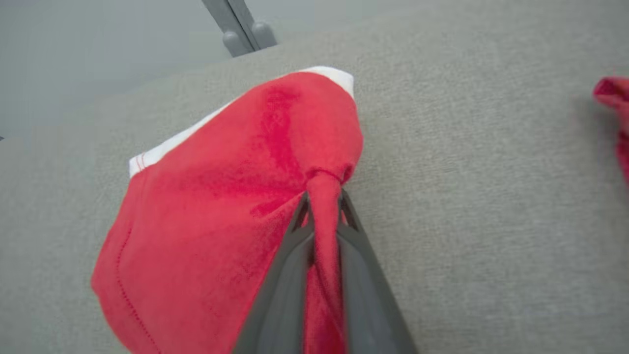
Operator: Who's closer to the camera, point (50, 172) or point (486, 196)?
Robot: point (486, 196)
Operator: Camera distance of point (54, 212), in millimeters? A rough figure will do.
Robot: 216 mm
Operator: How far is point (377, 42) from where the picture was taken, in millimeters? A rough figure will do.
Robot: 214 mm
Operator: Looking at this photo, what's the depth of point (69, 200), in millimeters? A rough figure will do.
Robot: 217 mm
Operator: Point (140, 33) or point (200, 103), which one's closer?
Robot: point (200, 103)
